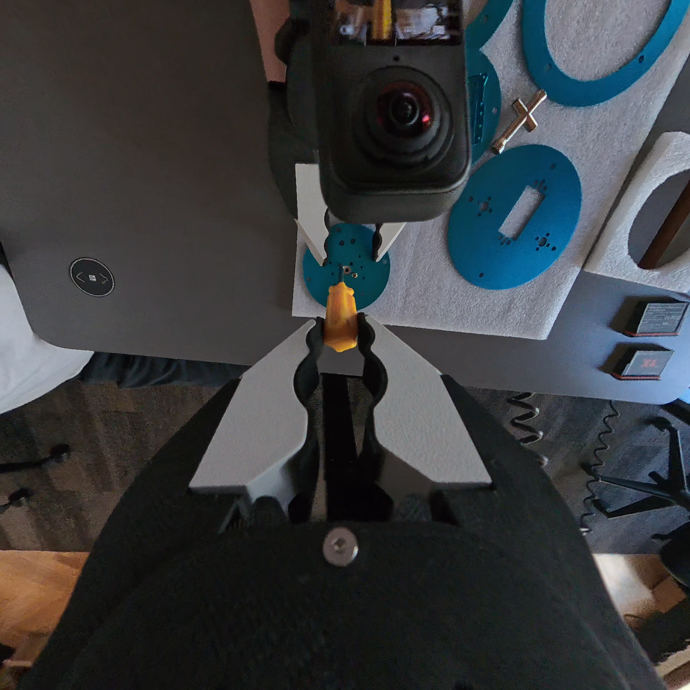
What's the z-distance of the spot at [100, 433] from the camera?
1217 mm from the camera.
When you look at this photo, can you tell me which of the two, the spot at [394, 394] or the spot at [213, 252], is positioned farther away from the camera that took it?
The spot at [213, 252] sits farther back.
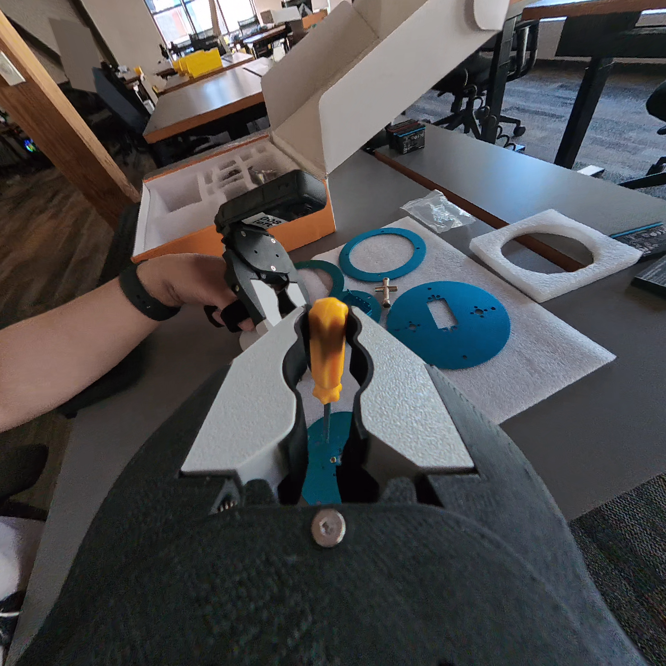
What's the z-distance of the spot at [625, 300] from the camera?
271 mm from the camera.
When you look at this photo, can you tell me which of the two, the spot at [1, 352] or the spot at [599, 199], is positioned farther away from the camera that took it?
The spot at [599, 199] sits farther back.
